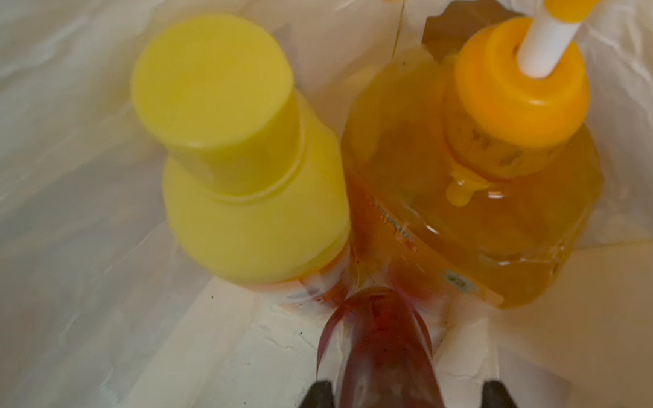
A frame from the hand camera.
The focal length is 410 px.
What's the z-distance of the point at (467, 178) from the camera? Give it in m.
0.11 meters.

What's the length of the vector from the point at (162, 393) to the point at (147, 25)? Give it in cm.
22 centimeters.

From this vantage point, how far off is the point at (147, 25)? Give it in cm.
9 centimeters.

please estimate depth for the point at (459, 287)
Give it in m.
0.13 meters.

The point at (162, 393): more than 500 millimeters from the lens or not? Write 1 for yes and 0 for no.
0

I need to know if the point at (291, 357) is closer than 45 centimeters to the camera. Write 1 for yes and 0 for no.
1

